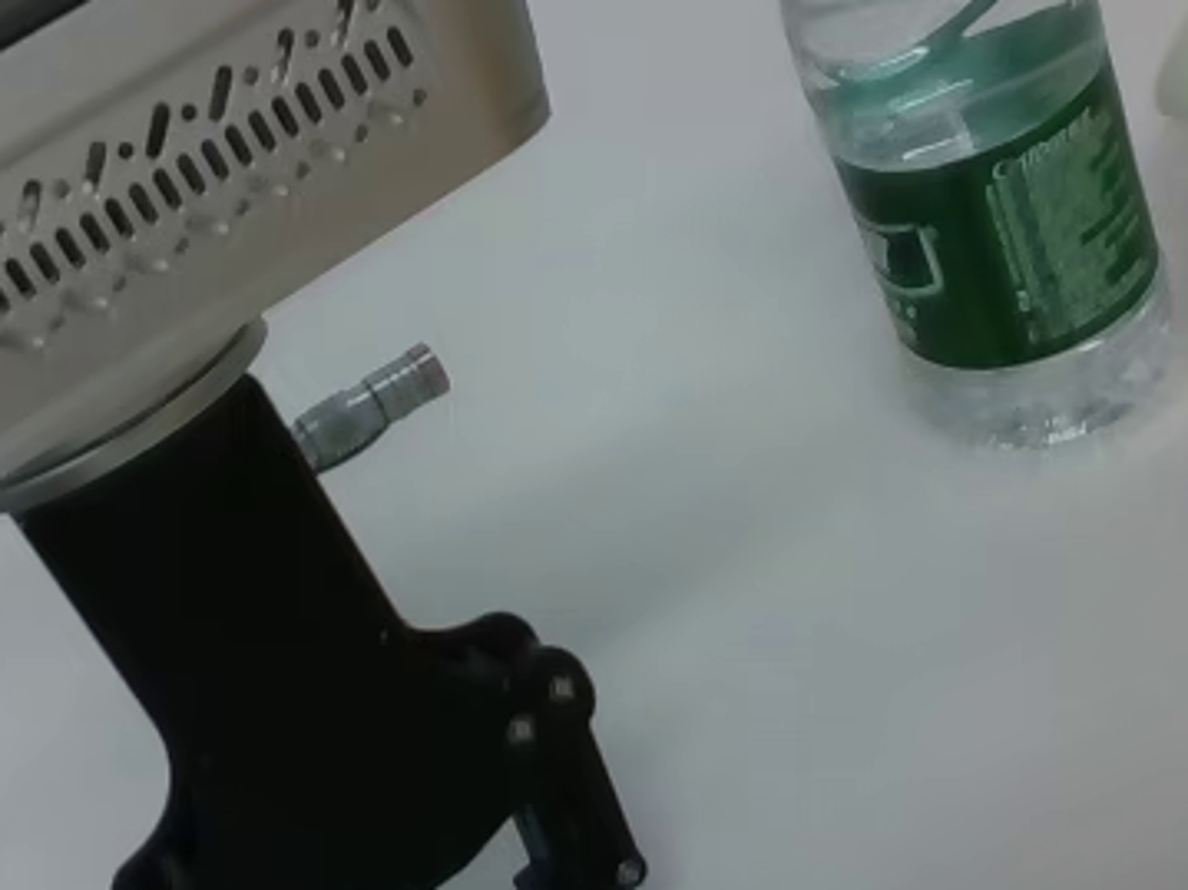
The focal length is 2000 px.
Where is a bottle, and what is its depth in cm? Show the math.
Pixel: (974, 104)
Endpoints: (823, 131), (1109, 60)
Apparent size = √((1109 − 823)² + (131 − 60)²) = 295 px
Actual size ≈ 5.7 cm
Distance = focal length × actual size / apparent size = 2000 × 5.7 / 295 = 38.6 cm
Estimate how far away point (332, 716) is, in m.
0.31
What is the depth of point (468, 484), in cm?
53.4
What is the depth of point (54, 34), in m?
0.24
